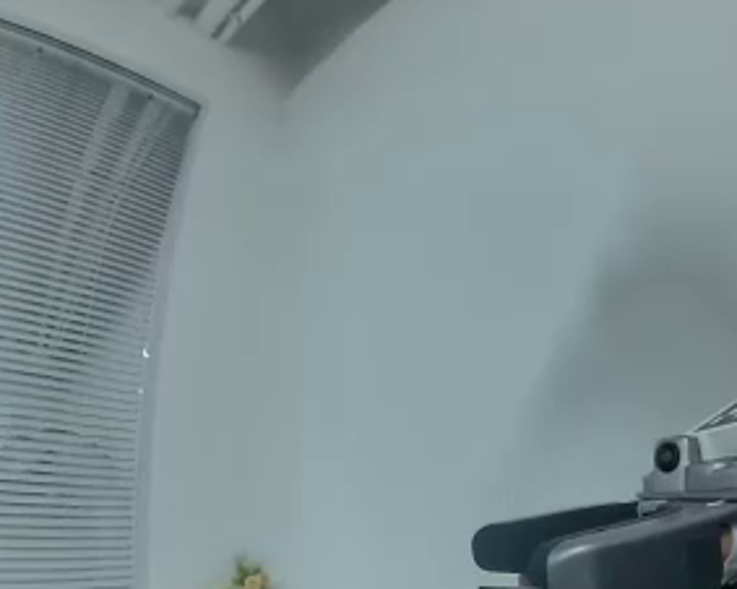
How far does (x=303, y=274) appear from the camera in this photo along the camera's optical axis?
108.4cm

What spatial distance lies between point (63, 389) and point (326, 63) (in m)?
1.40

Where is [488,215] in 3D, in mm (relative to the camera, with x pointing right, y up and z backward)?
(223, 155, -739)

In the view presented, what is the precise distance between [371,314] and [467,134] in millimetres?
447

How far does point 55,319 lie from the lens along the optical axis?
0.80 m

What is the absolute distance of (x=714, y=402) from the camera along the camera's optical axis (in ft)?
1.26

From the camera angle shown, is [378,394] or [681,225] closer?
[681,225]

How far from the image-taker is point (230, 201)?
1.25 m

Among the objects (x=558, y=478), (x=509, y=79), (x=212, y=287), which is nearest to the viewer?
(x=558, y=478)

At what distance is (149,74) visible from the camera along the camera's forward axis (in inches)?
46.57

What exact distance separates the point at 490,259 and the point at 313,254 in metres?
0.53

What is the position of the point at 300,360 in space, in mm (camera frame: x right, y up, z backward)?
(-171, -163, -971)

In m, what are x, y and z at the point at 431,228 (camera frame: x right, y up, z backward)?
(0.128, 0.140, -0.827)

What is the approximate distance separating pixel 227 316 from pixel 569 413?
0.92 m

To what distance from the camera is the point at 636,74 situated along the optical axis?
0.63 meters

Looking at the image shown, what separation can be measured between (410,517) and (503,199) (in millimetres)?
613

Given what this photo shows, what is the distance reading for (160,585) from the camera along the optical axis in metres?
0.69

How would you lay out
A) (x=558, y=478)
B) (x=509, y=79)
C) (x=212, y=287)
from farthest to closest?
1. (x=212, y=287)
2. (x=509, y=79)
3. (x=558, y=478)

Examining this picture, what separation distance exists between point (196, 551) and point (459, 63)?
1.38 metres

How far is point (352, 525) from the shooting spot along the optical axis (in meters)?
0.69

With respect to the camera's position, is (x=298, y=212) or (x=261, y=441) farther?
(x=298, y=212)

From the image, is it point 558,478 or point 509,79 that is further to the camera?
point 509,79

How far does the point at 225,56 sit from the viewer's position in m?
1.45
